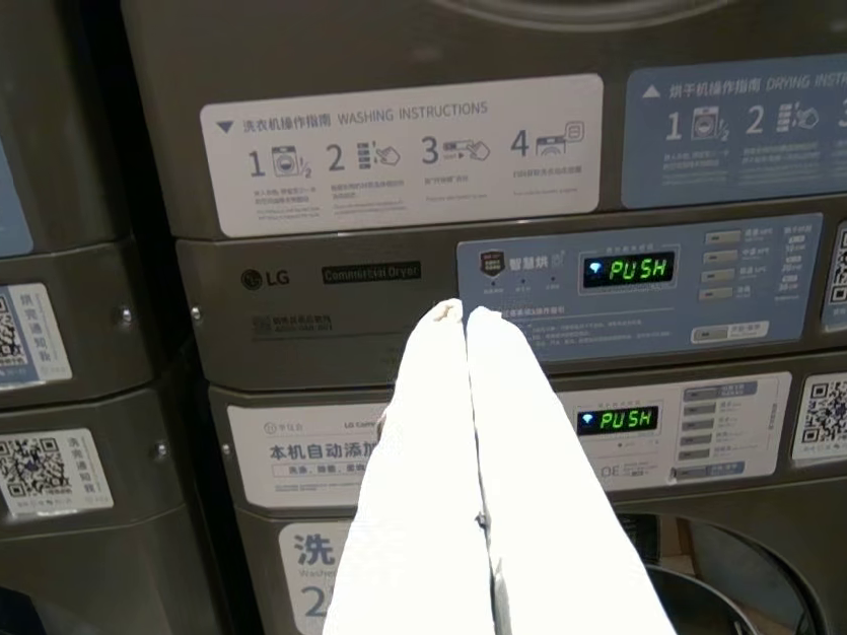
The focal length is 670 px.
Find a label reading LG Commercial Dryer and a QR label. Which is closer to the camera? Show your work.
Label reading LG Commercial Dryer: at (454, 153), depth ≈ 48.0 cm
QR label: at (49, 473), depth ≈ 60.4 cm
Comparison: 48.0 < 60.4
Closer to the camera: label reading LG Commercial Dryer
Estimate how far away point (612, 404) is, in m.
0.565
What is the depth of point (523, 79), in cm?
45.9
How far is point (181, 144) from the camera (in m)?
0.486
